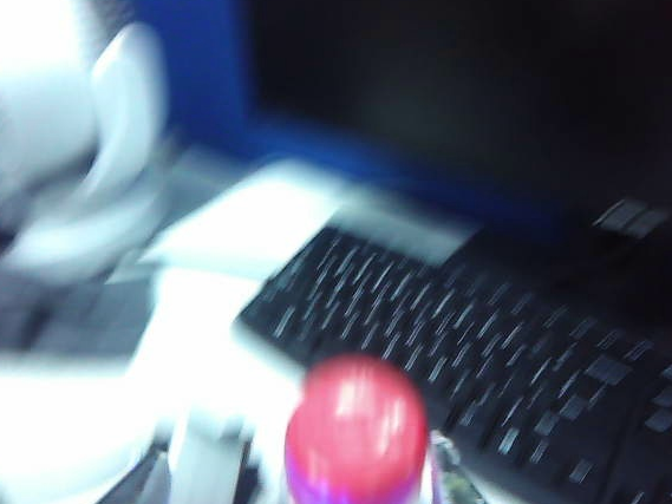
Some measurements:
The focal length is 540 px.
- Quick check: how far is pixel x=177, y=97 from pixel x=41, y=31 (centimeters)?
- I get 23.7 centimeters.
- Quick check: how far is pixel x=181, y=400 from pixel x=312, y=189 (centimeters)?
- I get 30.0 centimeters.
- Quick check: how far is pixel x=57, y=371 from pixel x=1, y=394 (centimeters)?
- I get 3.9 centimeters.
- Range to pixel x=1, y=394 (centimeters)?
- Roughly 40.8 centimeters from the viewpoint.
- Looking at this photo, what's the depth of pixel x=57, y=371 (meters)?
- 0.424 meters or so.
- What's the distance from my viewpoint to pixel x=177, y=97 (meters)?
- It's 0.686 meters away.
